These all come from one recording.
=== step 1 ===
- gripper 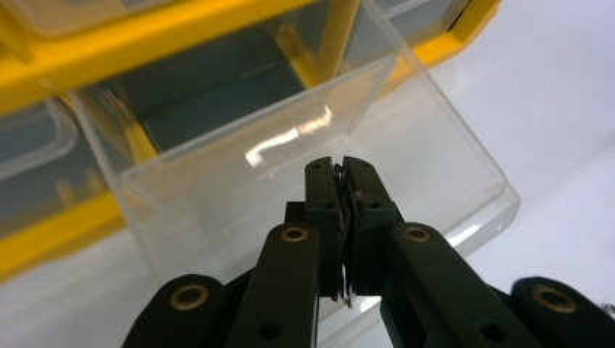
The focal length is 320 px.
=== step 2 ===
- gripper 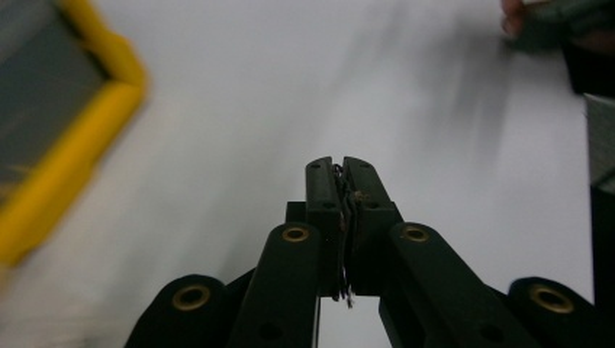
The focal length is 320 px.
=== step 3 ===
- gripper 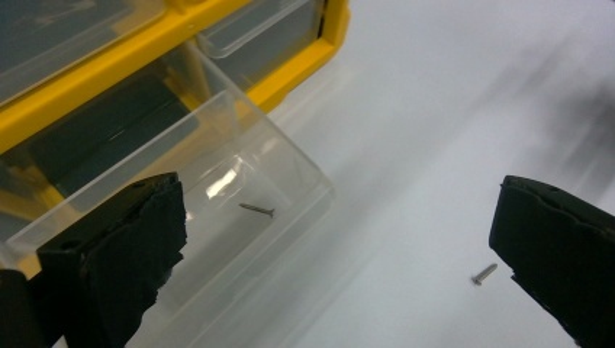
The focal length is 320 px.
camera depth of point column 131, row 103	22.9 cm
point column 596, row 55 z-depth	33.6 cm
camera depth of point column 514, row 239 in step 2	20.3 cm
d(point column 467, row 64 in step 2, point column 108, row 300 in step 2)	31.4 cm
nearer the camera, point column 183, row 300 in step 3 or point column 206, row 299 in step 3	Point column 206, row 299 in step 3
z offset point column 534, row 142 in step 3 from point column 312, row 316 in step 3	7.1 cm
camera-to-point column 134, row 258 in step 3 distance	6.7 cm
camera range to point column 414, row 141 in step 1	23.3 cm
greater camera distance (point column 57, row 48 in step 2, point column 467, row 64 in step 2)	Point column 467, row 64 in step 2
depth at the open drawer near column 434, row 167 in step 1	22.9 cm
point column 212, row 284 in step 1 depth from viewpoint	6.2 cm
